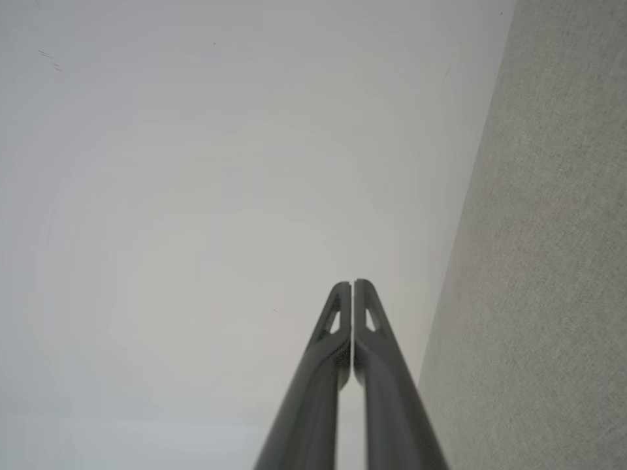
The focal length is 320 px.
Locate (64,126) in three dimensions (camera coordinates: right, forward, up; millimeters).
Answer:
(-375, 514, 165)

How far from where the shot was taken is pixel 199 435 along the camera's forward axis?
78.3cm

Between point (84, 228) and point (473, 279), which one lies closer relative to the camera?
point (473, 279)

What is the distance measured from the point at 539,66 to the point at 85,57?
22.20 inches

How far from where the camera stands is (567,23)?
0.194 m

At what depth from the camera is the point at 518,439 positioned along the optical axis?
0.773ft

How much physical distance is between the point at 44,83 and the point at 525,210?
643 mm

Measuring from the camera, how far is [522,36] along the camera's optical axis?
0.847ft

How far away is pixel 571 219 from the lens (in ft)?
0.605

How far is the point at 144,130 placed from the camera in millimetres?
513

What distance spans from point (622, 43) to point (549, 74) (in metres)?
0.069

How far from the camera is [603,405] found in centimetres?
15.5

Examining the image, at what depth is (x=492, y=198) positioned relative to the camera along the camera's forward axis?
0.303 metres

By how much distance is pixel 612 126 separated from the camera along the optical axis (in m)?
0.153

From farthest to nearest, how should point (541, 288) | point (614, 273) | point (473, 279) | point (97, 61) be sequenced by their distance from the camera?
point (97, 61), point (473, 279), point (541, 288), point (614, 273)

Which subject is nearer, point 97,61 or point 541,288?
point 541,288

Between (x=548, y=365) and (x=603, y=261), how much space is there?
0.086 metres

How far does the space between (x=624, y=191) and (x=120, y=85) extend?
587 mm

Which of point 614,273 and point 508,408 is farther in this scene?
point 508,408

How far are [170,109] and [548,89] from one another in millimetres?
482

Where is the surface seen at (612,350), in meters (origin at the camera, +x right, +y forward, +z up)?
(0.156, 0.151, -0.061)

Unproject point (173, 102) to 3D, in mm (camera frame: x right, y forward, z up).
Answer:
(-206, 495, 196)

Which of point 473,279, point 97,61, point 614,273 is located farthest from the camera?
point 97,61
